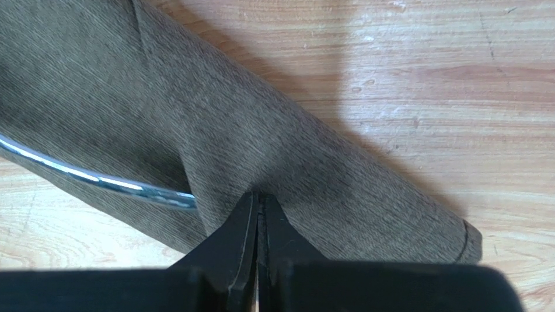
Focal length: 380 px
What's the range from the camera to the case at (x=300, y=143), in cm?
13.9 centimetres.
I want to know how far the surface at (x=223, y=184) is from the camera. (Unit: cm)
14.4 centimetres.
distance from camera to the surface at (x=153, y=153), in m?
0.147 metres.
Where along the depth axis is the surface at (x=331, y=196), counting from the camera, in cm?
14.4 centimetres.
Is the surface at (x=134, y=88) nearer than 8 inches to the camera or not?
Yep.
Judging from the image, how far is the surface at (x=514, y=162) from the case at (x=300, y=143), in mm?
88 millimetres.
